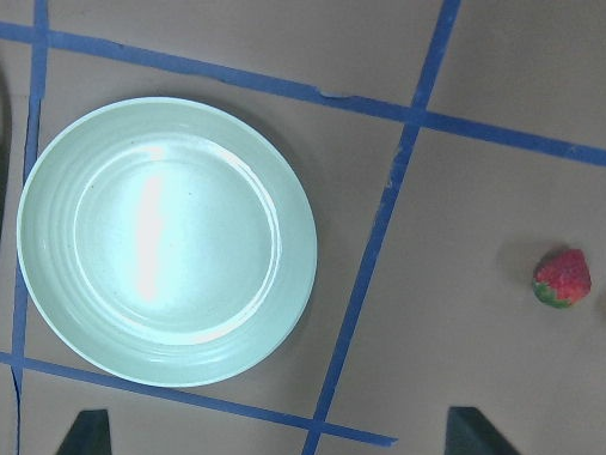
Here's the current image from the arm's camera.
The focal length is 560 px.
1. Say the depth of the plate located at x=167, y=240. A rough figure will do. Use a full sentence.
Measured from the camera, the plate located at x=167, y=240 is 38 cm away.
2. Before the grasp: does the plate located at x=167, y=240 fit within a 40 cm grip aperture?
yes
